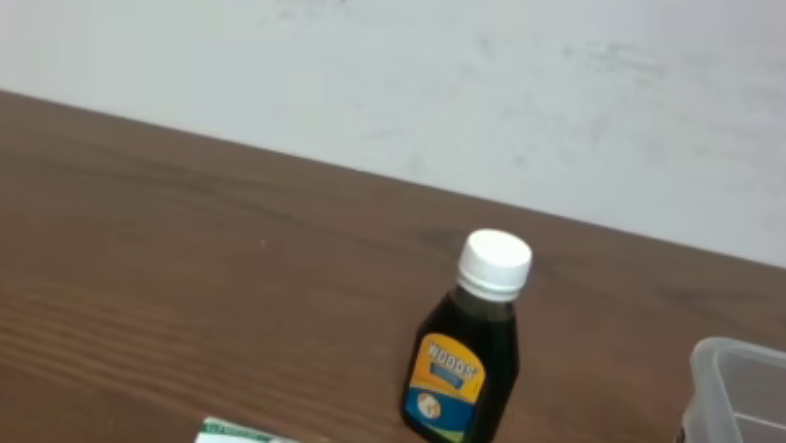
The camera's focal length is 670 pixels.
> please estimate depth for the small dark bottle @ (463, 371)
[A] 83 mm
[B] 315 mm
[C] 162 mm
[B]
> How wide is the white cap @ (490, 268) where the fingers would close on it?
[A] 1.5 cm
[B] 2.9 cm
[B]
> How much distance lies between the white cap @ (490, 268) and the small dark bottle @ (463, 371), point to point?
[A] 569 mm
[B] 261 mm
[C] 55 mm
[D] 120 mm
[C]
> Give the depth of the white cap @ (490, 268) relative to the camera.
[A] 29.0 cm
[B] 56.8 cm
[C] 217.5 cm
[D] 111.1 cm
[A]
